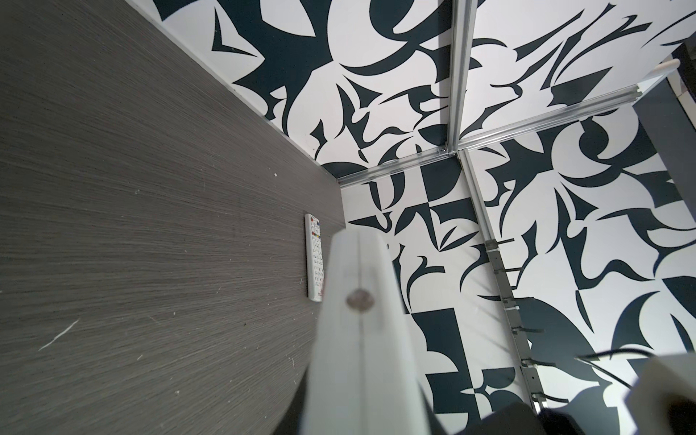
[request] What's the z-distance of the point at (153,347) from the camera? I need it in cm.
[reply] 23.4
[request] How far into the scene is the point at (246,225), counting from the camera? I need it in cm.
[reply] 39.0
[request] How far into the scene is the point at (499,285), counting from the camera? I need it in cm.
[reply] 71.2
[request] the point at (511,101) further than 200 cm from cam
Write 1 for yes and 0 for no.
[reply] 0
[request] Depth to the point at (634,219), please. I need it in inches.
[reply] 26.5
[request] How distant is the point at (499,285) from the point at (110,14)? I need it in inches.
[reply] 36.0
